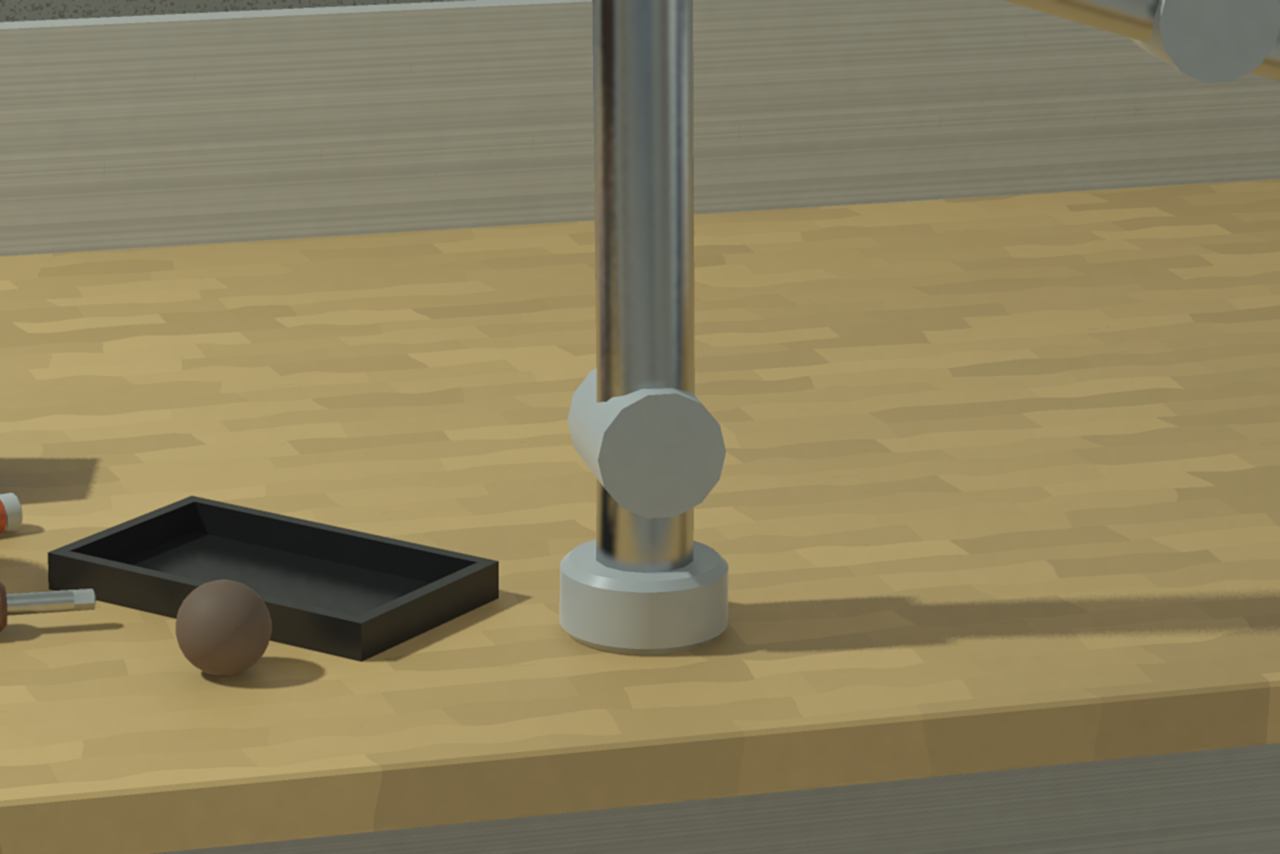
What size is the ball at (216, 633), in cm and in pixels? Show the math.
Actual size ≈ 4.2 cm
Opposite edges: (189, 661), (256, 594)
Size in the image = √((256 - 189)² + (661 - 594)²) = 95 px
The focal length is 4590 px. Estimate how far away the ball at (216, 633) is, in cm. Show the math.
Depth = focal length · actual size / size in the image = 4590 · 4.2 / 95 = 202.9 cm
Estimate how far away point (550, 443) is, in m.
2.41
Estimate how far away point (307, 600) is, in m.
2.14
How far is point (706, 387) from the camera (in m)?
2.51
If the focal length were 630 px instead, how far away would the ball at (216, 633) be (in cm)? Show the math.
Depth = focal length · actual size / size in the image = 630 · 4.2 / 95 = 27.9 cm
